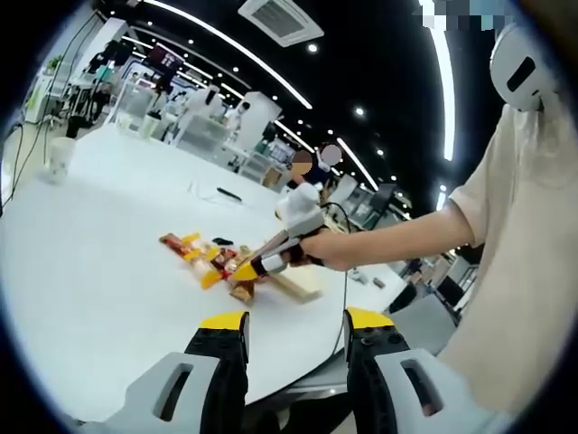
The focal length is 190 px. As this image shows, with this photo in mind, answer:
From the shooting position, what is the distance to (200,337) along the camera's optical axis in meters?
0.070

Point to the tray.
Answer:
(302, 287)

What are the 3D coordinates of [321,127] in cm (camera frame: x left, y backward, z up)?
(-85.0, -504.9, 270.8)

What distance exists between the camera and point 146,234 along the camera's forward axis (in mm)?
284

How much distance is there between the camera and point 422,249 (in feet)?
0.826

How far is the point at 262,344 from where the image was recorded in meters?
0.251

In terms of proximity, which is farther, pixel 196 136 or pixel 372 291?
pixel 196 136

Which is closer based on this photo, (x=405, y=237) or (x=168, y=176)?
(x=405, y=237)

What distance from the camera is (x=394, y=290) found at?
1058mm

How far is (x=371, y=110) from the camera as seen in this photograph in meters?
3.086

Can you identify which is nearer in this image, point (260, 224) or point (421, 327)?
point (421, 327)

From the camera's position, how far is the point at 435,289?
2703mm

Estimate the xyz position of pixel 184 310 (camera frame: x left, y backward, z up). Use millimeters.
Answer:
(153, -220, -126)

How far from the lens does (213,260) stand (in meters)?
0.347

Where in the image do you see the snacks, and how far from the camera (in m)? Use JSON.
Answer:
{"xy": [206, 258], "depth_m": 0.340}

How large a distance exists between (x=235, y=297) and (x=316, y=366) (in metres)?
0.191

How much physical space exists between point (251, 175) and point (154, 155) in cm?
268.2

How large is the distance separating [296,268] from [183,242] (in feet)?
1.091

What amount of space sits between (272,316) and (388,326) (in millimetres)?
292

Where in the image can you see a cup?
[59,157]
